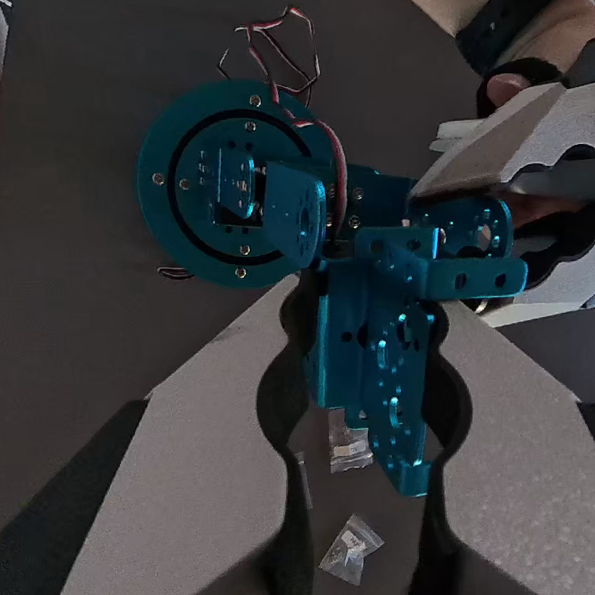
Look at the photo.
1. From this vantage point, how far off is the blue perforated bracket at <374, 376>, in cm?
14.5 cm.
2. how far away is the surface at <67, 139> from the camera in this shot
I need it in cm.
40.0 cm.
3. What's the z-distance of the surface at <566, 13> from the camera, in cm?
26.1 cm.
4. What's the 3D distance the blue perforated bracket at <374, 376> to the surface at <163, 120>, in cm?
24.8 cm.
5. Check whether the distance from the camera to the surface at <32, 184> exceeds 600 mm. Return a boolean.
False
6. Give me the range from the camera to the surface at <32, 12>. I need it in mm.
379 mm.
